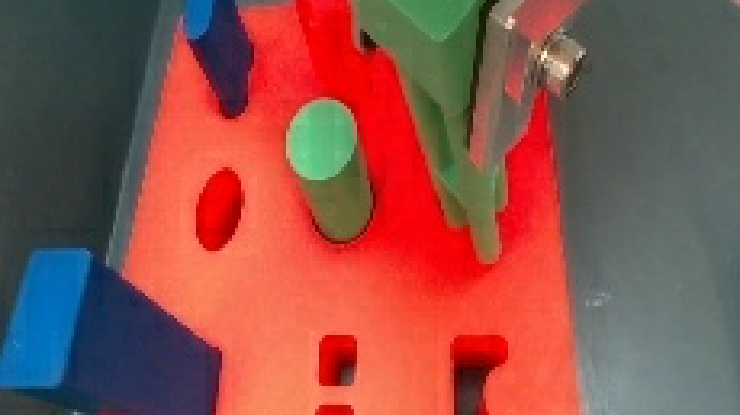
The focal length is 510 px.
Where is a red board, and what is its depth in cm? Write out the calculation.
Position in the image: (410, 297)
Endpoints: (127, 272), (565, 284)
Size in pixels = √((565 - 127)² + (284 - 272)²) = 438 px
Physical size ≈ 22.7 cm
Distance = focal length · physical size / size in pixels = 510 · 22.7 / 438 = 26.4 cm
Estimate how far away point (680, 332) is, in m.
0.28
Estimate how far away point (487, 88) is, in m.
0.12
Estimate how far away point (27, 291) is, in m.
0.16
